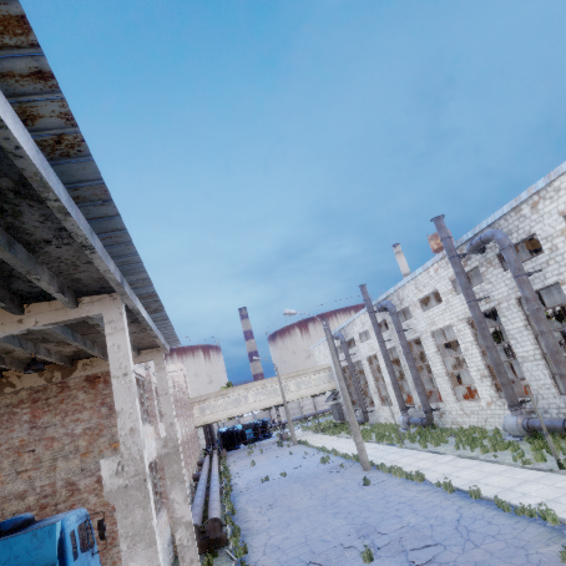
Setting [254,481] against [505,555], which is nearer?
[505,555]

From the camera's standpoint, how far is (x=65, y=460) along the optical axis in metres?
13.8

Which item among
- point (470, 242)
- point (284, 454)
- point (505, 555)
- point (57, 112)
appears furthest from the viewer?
point (284, 454)

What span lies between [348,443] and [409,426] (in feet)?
18.2

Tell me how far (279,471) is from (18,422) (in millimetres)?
20975

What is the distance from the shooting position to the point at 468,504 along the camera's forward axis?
1429 centimetres

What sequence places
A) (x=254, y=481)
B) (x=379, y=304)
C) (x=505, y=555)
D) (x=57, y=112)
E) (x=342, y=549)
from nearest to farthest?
(x=57, y=112), (x=505, y=555), (x=342, y=549), (x=254, y=481), (x=379, y=304)

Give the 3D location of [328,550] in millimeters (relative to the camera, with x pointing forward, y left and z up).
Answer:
(13387, -1498, -8866)

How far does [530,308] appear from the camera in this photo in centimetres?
1888

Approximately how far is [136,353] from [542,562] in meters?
12.7

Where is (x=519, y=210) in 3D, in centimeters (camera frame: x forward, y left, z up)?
(1996, -1171, 364)

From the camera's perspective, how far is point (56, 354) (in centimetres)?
1266

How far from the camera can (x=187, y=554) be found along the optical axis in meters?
12.9

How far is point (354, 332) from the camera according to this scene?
44022 mm

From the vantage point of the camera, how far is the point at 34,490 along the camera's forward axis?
13.4 meters

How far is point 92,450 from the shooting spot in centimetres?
1404

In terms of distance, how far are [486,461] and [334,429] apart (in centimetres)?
2954

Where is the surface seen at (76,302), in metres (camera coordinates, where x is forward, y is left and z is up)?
(7.93, 4.14, -0.38)

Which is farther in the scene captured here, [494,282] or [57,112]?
[494,282]

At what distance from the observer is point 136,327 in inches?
453

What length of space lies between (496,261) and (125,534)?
21.7m

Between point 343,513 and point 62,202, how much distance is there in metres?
17.1
